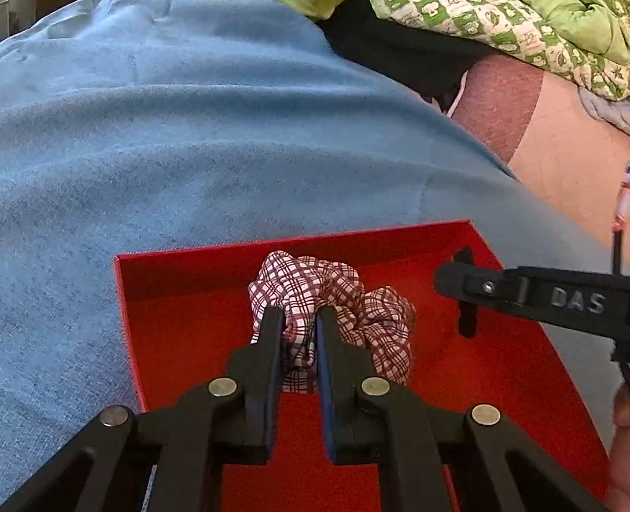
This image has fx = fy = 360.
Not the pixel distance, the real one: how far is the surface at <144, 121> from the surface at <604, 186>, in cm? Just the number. 67.3
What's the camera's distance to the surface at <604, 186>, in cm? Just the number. 45.9
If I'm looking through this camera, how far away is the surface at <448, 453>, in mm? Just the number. 69
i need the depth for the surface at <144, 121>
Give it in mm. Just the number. 218
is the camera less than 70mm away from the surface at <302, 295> no
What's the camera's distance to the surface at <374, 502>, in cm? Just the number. 13.5
